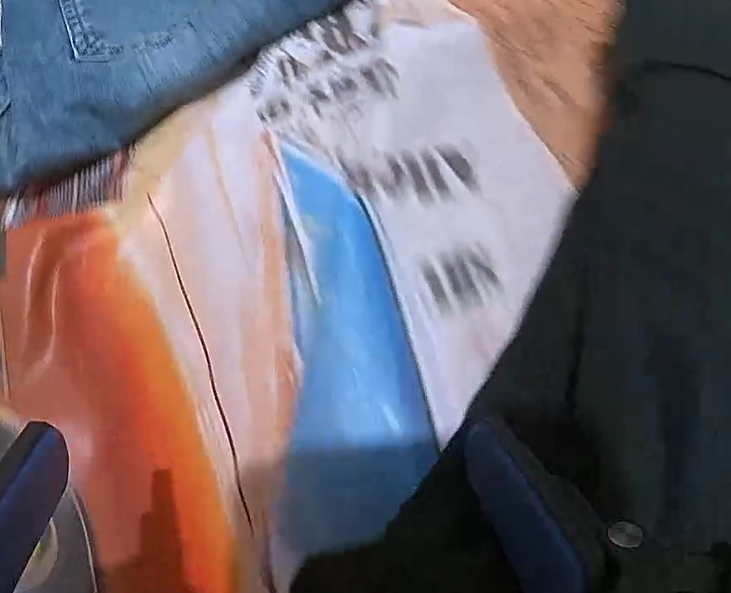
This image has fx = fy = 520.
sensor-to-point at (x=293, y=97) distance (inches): 8
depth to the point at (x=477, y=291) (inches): 5
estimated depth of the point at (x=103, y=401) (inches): 7
